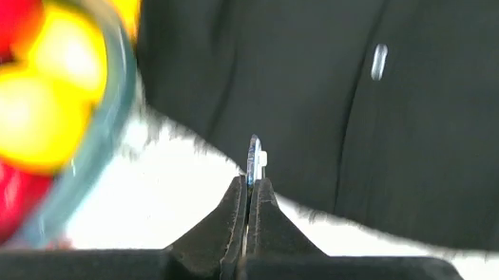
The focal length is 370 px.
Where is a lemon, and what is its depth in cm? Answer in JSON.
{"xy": [28, 116], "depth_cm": 24.0}
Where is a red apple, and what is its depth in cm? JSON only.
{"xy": [1, 194], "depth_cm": 26.8}
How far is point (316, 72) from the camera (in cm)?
32.9
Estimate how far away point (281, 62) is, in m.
0.33
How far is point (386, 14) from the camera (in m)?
0.33
